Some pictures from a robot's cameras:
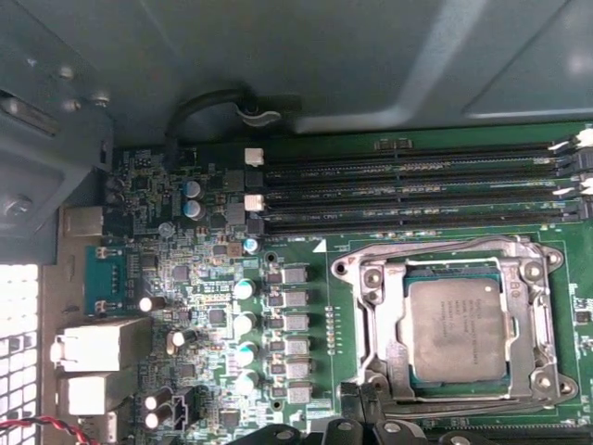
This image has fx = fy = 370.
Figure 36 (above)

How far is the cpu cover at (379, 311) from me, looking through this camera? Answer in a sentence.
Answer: The camera depth at the cpu cover at (379, 311) is 0.158 m.
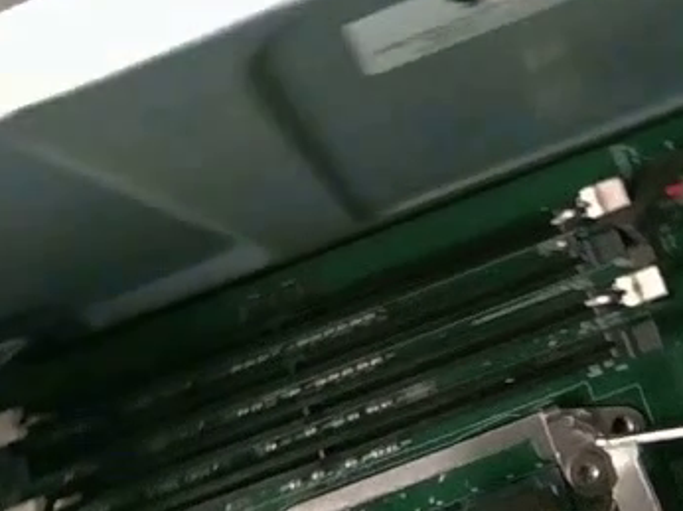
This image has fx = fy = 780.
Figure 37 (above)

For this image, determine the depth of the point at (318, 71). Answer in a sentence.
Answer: The z-distance from the camera to the point at (318, 71) is 0.083 m.
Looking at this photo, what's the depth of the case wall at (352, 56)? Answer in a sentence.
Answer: The case wall at (352, 56) appears at a camera distance of 0.082 m.
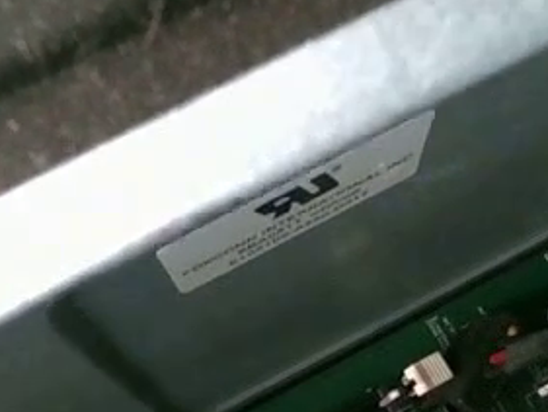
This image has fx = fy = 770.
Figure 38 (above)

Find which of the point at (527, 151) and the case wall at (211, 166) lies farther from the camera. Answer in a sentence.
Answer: Looking at the point at (527, 151) and the case wall at (211, 166), the one further back is the point at (527, 151).
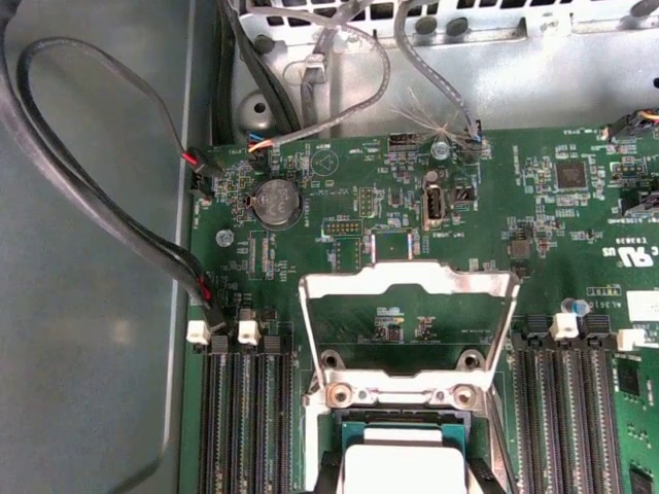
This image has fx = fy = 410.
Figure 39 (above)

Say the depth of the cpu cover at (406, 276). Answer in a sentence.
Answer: The distance from the camera to the cpu cover at (406, 276) is 0.114 m.
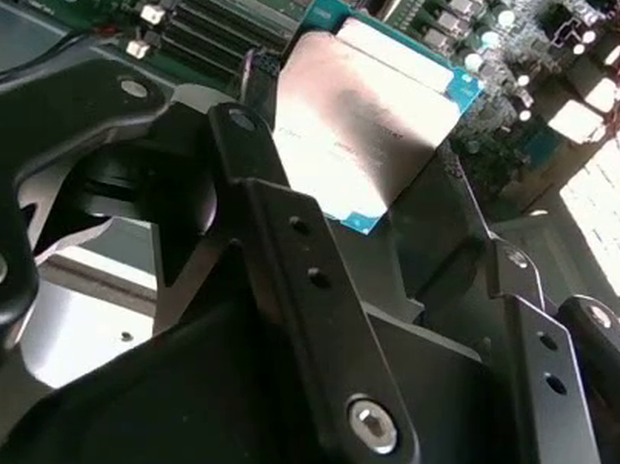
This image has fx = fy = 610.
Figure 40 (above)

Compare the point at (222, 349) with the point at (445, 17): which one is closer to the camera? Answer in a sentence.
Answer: For the point at (222, 349) versus the point at (445, 17), closer to the camera is the point at (222, 349).
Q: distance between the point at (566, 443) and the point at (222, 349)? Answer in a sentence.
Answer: The distance separating the point at (566, 443) and the point at (222, 349) is roughly 0.045 m.
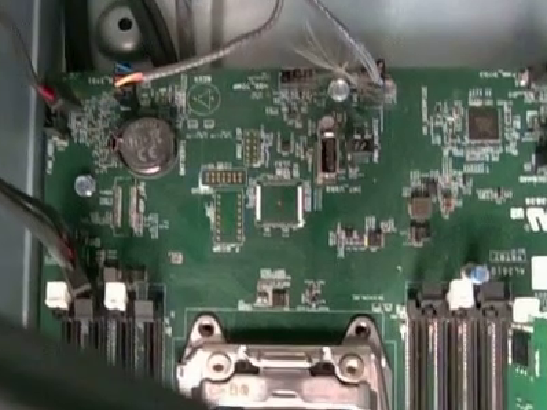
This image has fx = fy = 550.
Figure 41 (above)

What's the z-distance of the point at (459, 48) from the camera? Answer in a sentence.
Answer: The point at (459, 48) has a depth from the camera of 0.221 m.
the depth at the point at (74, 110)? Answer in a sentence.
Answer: The camera is separated from the point at (74, 110) by 0.191 m.
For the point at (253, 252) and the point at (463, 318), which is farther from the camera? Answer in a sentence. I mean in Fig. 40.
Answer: Between the point at (253, 252) and the point at (463, 318), the greater distance from the camera belongs to the point at (463, 318).
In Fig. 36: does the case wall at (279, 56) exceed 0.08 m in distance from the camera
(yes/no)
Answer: Yes.
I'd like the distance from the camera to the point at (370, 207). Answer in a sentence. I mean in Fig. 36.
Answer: The camera sees the point at (370, 207) at a depth of 0.168 m.
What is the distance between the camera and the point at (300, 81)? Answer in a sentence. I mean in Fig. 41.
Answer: Relative to the camera, the point at (300, 81) sits at a depth of 0.200 m.
